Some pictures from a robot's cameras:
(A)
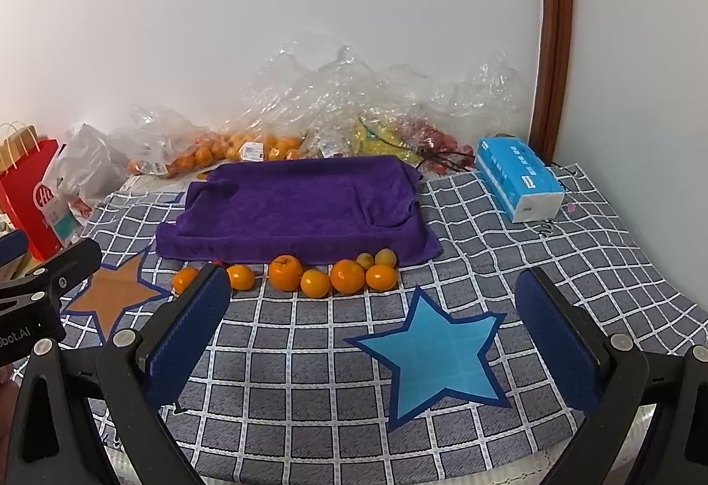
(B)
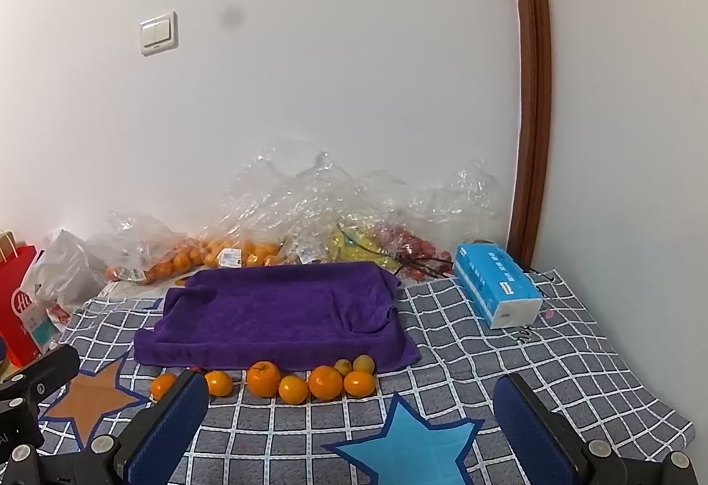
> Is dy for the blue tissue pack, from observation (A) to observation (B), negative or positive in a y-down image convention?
positive
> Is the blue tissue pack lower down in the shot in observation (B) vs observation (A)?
yes
